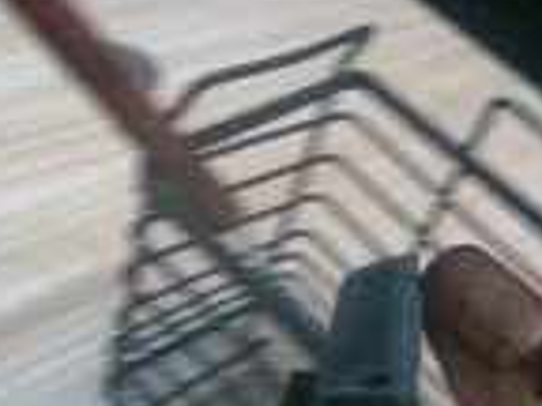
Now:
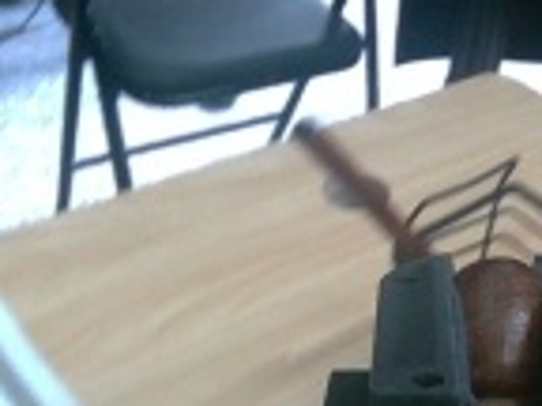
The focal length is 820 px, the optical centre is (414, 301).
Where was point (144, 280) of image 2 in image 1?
out of view
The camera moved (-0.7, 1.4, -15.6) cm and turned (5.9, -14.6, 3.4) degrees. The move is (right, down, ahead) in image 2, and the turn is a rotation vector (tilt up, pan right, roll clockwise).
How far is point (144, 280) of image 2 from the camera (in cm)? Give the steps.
In image 1: out of view, so can't triangulate
Depth by eye ≈ 50.1 cm
